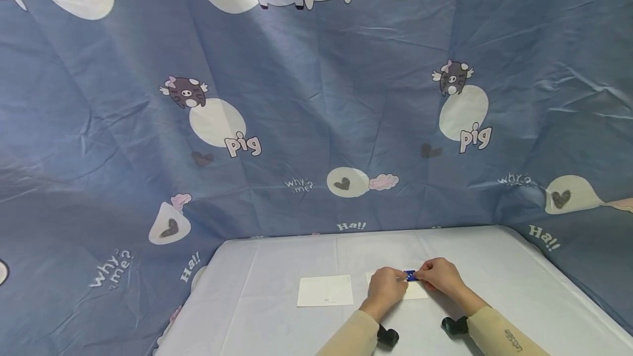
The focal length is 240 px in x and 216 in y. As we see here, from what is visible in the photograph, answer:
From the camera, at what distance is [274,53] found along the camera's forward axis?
1.598 feet

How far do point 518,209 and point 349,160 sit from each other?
1.732 ft

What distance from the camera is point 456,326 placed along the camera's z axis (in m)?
0.494

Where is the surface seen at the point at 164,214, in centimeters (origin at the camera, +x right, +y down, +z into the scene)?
(-35.2, 9.1, 52.5)

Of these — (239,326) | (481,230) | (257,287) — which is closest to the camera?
(239,326)

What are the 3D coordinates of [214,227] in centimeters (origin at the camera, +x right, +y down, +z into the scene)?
(-35.0, 17.7, 76.3)

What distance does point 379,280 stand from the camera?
22.29 inches

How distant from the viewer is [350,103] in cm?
55.9

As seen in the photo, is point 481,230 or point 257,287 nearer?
point 257,287

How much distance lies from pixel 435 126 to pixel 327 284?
0.527 metres

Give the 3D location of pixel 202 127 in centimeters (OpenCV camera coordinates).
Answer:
(-30.2, -14.1, 59.6)

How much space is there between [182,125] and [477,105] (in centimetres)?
71.5

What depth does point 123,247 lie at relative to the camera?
1.556ft

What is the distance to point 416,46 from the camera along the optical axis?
18.58 inches

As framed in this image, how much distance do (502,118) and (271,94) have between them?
552mm

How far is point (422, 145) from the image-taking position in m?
0.587

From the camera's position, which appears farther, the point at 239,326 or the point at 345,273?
the point at 345,273

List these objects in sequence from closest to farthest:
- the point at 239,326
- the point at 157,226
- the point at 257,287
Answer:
the point at 157,226, the point at 239,326, the point at 257,287

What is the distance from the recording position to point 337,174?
0.672m

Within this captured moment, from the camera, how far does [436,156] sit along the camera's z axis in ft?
1.959

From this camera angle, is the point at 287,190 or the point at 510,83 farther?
the point at 287,190

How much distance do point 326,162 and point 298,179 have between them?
0.356 ft

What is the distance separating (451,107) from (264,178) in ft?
1.732
